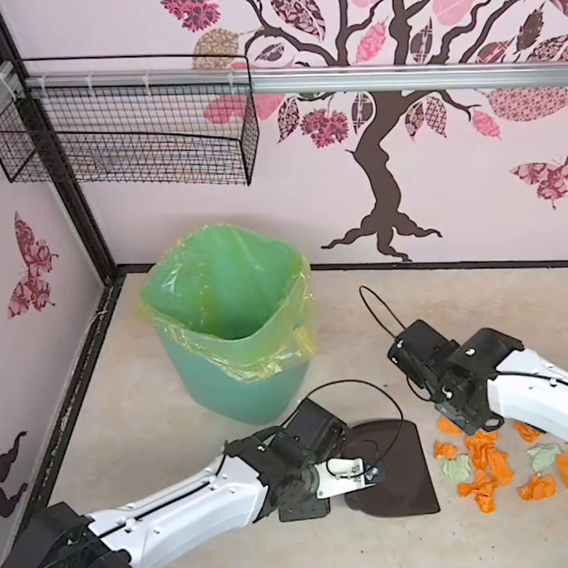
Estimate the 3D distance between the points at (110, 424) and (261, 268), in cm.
37.3
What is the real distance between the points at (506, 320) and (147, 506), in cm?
81.2
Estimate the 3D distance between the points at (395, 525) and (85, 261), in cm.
81.1
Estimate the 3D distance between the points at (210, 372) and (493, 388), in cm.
41.9
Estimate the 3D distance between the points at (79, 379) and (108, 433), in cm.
19.1
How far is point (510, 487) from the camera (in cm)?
93.2
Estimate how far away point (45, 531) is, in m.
0.445
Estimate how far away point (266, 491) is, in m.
0.599
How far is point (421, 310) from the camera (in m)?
1.164
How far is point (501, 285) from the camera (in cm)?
121.1
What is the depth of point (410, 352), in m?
0.696
